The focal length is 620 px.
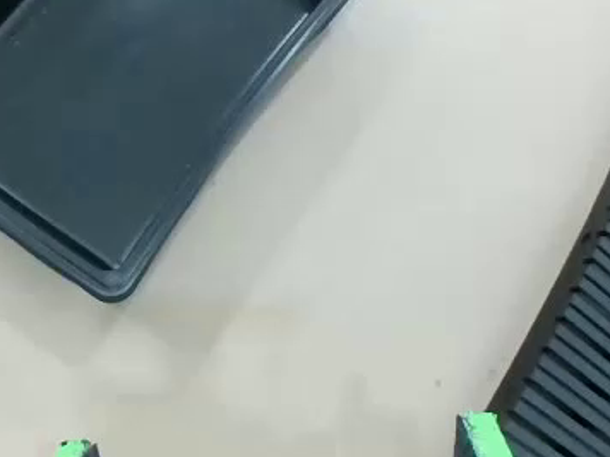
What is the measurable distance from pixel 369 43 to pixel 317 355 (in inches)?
5.74

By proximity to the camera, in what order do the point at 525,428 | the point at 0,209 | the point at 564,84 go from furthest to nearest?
the point at 564,84, the point at 525,428, the point at 0,209

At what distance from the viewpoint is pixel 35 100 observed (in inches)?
9.76

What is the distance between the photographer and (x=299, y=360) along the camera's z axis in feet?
0.815

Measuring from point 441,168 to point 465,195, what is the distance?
17 millimetres

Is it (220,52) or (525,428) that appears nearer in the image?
(525,428)

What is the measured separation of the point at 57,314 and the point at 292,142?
0.122 m

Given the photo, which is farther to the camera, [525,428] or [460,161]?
[460,161]

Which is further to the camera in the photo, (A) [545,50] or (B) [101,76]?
(A) [545,50]

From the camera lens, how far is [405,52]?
0.942 feet

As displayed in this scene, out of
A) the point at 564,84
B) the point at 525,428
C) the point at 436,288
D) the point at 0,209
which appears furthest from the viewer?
the point at 564,84

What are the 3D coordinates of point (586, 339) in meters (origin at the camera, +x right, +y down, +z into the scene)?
(0.127, 0.048, 0.256)

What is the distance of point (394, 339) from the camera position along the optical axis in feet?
0.845

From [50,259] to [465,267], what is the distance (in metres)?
0.173

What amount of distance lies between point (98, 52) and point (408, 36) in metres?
0.145

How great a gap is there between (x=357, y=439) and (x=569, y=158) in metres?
0.174

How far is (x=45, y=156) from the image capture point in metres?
0.244

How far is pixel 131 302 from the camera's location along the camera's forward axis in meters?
0.241

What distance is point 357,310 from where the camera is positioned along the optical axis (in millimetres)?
257

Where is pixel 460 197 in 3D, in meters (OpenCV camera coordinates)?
(0.070, -0.015, 0.276)

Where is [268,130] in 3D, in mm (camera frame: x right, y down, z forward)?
(-16, -42, 267)

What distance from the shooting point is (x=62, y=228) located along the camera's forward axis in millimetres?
239

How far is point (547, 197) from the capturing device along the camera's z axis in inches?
11.25
